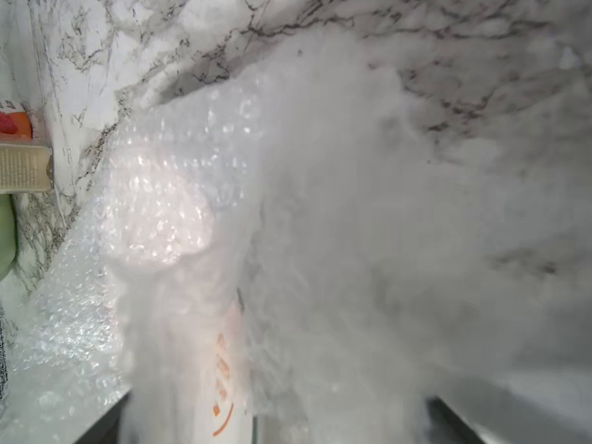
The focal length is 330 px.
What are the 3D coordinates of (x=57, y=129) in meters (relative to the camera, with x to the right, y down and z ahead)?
(-0.216, -0.078, 0.287)

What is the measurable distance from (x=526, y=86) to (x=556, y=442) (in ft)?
0.27

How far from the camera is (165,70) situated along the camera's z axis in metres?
0.18

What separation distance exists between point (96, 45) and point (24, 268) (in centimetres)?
33.2

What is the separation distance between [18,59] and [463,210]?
462 millimetres

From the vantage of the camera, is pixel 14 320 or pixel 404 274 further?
pixel 14 320

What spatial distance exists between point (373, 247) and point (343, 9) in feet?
0.24

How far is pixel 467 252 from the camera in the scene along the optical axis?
93mm

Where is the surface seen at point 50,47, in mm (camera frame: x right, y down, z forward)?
(-216, -142, 281)

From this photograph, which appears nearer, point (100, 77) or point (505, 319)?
point (505, 319)

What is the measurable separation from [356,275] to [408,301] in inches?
0.70

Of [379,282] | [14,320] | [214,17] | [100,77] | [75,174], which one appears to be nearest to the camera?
[379,282]

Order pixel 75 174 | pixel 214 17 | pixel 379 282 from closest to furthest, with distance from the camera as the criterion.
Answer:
pixel 379 282 → pixel 214 17 → pixel 75 174

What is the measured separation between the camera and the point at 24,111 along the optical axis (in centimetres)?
33.9

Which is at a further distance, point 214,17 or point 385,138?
point 214,17

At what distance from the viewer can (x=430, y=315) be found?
9.9 cm

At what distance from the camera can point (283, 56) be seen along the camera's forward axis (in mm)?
126

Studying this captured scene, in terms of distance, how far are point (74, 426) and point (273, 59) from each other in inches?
6.56

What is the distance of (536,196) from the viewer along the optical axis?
8.3 centimetres

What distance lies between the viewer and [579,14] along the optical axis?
0.08 m

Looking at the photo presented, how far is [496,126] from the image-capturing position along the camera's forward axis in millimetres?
87

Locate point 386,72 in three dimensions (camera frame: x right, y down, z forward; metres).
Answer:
(0.028, -0.043, 0.103)

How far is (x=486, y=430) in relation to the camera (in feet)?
0.31
